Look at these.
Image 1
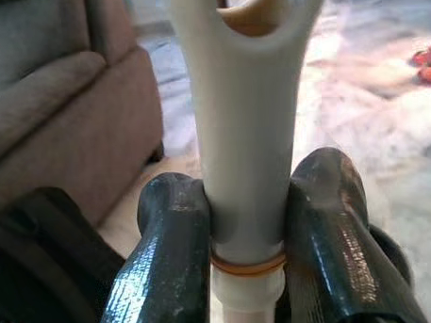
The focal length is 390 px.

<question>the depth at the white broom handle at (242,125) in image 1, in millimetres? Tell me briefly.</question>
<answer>Its depth is about 74mm.</answer>
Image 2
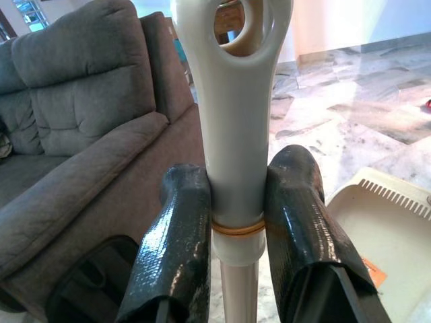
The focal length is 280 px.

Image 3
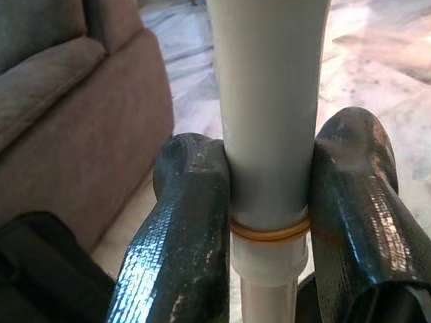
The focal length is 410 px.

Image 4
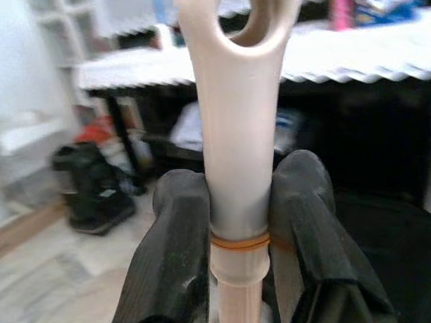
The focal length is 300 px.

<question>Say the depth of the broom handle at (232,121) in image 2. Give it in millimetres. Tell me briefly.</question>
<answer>I'd estimate 74mm.</answer>
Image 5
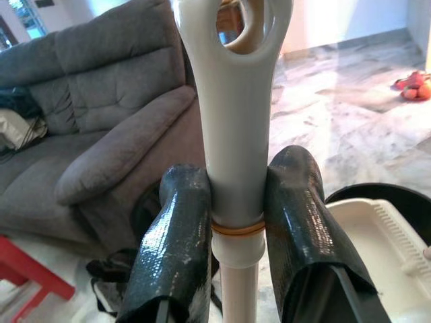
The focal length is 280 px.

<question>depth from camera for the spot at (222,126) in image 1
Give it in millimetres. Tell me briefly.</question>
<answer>Its depth is about 75mm.</answer>
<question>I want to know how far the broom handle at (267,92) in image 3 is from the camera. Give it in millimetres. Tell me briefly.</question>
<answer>That's 75mm.</answer>
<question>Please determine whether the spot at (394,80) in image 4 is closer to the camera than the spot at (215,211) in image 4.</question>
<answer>No.</answer>
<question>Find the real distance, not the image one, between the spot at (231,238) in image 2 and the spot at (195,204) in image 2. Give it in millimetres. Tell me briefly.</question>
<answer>Somewhere around 33mm.</answer>
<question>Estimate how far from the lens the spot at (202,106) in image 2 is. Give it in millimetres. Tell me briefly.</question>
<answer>Maybe 78mm.</answer>
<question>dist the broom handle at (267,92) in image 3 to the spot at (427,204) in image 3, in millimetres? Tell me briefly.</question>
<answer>Roughly 1067mm.</answer>
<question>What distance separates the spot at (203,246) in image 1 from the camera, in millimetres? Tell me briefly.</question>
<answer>I'd estimate 69mm.</answer>
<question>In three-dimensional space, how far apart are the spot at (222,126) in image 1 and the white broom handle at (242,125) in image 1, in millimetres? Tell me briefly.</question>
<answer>Around 4mm, point to point.</answer>
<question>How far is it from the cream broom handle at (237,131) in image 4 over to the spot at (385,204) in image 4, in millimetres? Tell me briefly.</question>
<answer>About 1002mm apart.</answer>
